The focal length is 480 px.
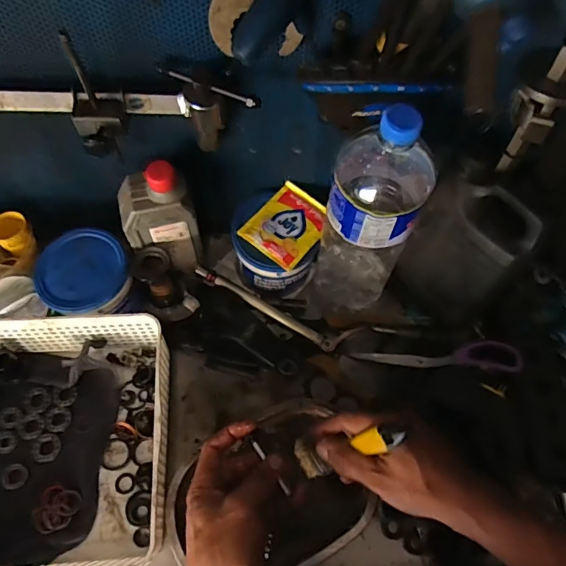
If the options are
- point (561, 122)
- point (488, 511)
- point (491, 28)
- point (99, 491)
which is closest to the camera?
point (491, 28)

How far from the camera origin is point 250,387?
22.61 inches

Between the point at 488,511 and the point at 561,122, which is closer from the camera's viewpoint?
the point at 488,511

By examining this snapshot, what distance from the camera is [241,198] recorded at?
0.594 meters

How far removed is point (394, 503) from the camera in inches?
16.27

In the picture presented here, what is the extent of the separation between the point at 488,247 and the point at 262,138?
0.264 m

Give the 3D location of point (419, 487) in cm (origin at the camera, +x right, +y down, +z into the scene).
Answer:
(11.4, 17.1, 39.7)

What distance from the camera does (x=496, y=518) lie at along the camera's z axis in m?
0.375

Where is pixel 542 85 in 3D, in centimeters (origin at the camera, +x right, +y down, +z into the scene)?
(22.2, -16.8, 40.6)

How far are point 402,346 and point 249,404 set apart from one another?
20.5 centimetres

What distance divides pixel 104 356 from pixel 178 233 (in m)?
0.175

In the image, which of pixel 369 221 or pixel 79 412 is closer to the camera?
pixel 369 221

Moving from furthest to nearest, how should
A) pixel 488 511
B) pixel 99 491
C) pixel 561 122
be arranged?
pixel 99 491 → pixel 561 122 → pixel 488 511

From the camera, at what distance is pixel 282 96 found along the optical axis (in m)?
0.449

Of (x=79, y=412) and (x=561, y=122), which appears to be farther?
(x=79, y=412)

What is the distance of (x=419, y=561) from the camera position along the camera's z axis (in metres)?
0.487

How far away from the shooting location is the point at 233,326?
583 mm

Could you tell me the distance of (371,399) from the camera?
553 mm

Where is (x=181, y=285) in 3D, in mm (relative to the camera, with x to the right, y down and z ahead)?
(-134, 3, 627)

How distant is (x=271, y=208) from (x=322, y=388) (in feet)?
0.739

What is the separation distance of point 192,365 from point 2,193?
0.305 meters

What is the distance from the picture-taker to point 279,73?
1.386 feet

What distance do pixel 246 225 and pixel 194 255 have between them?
0.086 metres
